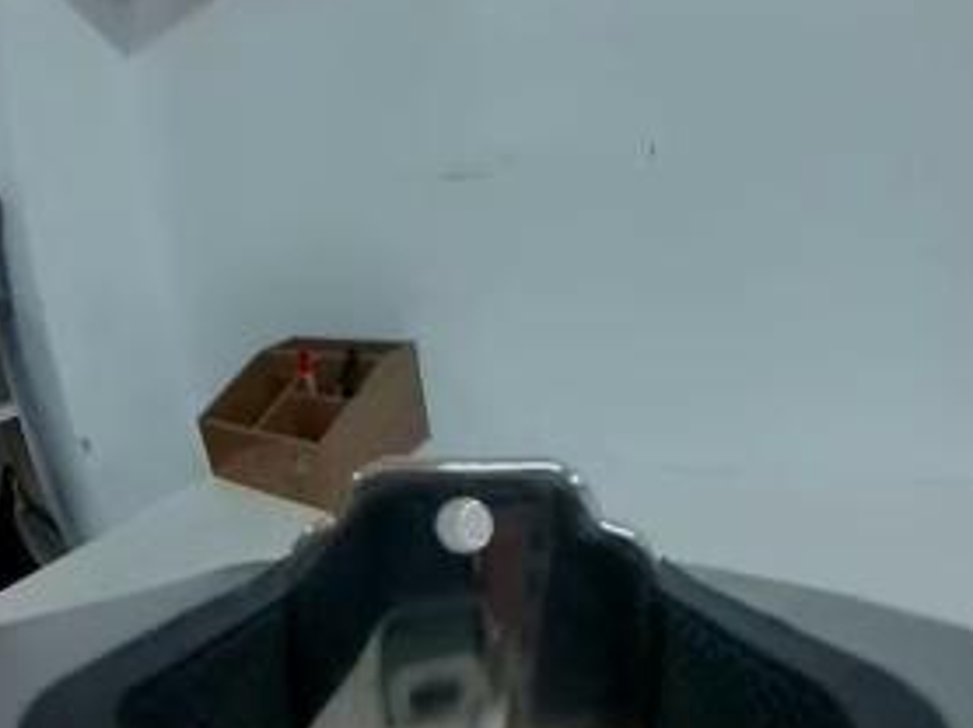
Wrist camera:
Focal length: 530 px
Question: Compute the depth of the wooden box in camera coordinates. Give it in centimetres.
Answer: Depth: 46.9 cm.

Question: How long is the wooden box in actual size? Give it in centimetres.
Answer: I'd put the wooden box at 24.8 cm.

